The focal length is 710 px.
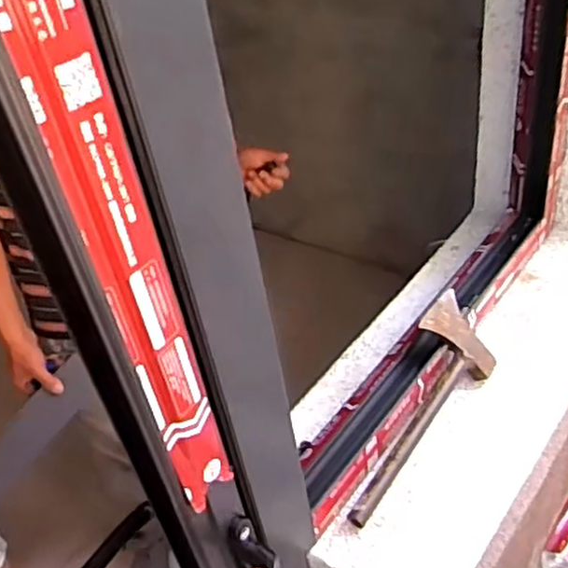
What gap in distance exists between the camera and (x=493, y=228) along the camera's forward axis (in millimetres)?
1286

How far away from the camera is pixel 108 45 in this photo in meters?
0.448

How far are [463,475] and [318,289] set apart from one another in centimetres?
127.1

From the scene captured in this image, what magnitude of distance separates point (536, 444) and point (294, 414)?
0.788 meters

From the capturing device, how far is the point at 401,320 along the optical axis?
119.1cm

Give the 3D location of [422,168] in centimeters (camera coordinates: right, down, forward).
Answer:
(44.0, -35.3, 224.6)

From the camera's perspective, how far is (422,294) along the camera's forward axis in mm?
1231

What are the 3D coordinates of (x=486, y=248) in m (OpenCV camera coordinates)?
(0.352, -0.059, 1.216)

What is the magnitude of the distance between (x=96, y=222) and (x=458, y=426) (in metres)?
1.490

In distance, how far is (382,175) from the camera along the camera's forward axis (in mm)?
2408

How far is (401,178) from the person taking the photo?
2345 mm

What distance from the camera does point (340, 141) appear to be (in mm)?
2507

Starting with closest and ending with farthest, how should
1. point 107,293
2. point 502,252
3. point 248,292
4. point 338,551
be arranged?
point 107,293, point 248,292, point 338,551, point 502,252

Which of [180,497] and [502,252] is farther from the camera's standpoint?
[502,252]

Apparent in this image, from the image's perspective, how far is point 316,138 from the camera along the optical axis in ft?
8.457

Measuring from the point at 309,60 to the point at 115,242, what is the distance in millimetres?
2114

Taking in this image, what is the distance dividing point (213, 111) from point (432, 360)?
616mm

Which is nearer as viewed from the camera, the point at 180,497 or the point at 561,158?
the point at 180,497

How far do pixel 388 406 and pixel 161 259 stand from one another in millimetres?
545

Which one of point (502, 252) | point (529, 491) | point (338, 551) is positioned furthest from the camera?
point (529, 491)

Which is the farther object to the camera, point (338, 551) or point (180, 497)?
point (338, 551)

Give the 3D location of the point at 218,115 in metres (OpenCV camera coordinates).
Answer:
(-0.044, -0.117, 0.534)

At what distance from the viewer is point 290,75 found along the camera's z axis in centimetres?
256.3
